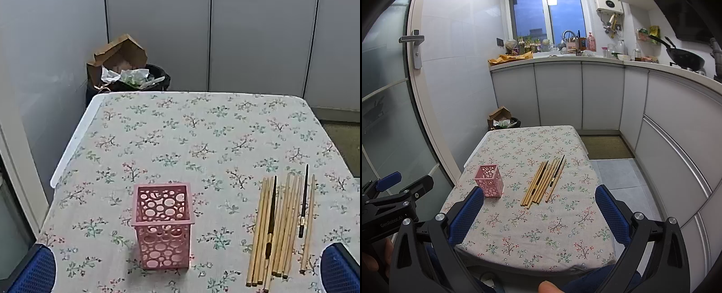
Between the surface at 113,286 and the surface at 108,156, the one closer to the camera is the surface at 113,286.
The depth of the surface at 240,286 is 41.8 cm.
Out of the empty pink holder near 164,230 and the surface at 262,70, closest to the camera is the empty pink holder near 164,230.
